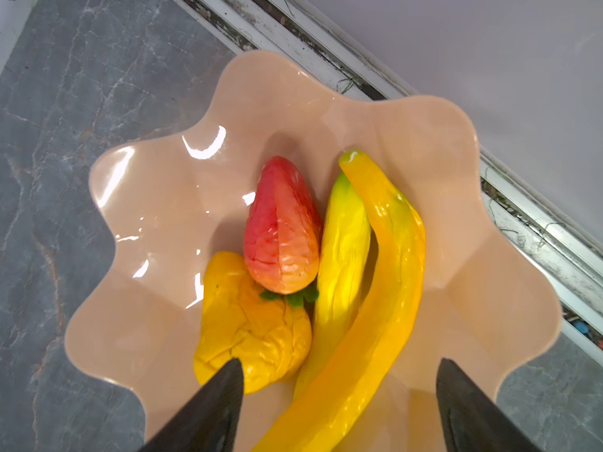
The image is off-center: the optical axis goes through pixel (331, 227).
in camera coordinates (x right, y down, z forward), what is the position of the long yellow banana? use centimetres.
Answer: 2.4, 3.4, 14.5
